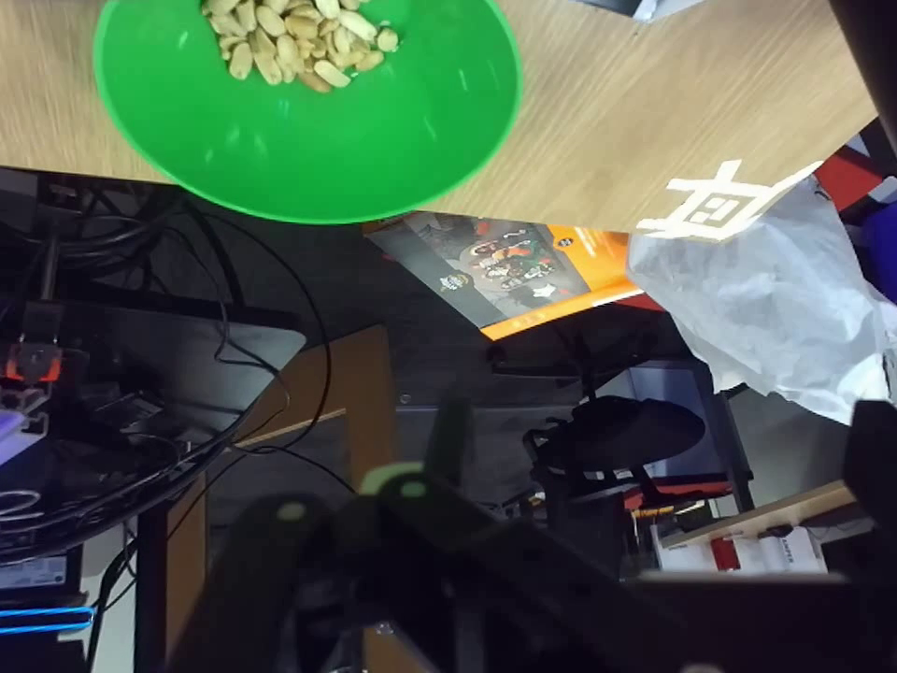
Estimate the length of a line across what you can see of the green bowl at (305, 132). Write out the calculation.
Actual size ≈ 15.5 cm
Edges: (108, 111), (517, 111)
Apparent size = 517 − 108 = 409 px
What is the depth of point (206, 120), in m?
0.29
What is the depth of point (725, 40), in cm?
37.1
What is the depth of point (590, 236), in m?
0.80
